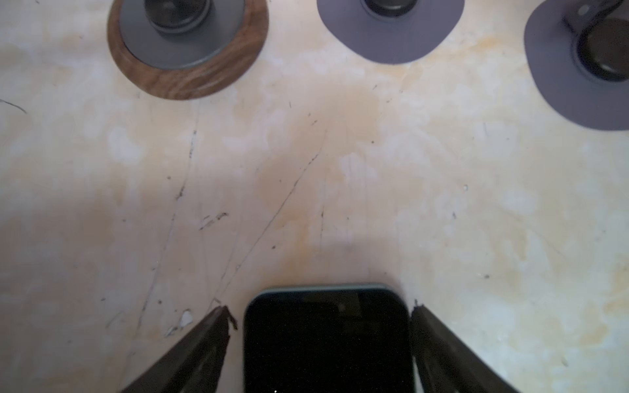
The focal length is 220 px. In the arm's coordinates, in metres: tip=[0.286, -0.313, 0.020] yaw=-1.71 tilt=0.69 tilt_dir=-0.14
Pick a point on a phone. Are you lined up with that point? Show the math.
Phone: pixel (327, 340)
Spot straight below the gripper: (317, 315)
Offset right in the image: about 0.003 m
Offset up in the image: about -0.010 m
Image right, in the arm's axes = (cos(yaw), sin(yaw)) = (cos(-1.71), sin(-1.71)) = (-0.139, -0.990)
Image up, in the arm's axes = (-sin(yaw), cos(yaw)) = (0.990, -0.139)
Move = offset right * image right + offset up * image up = 0.003 * (-0.139, -0.990) + (-0.010) * (0.990, -0.139) = (-0.010, -0.002) m
Target = tip + move = (0.286, -0.313) + (-0.010, -0.002) = (0.276, -0.315) m
Length of the move = sqrt((-0.010)^2 + (-0.002)^2) = 0.010 m
Lined up (within 0.02 m)? 0.010 < 0.02, so yes
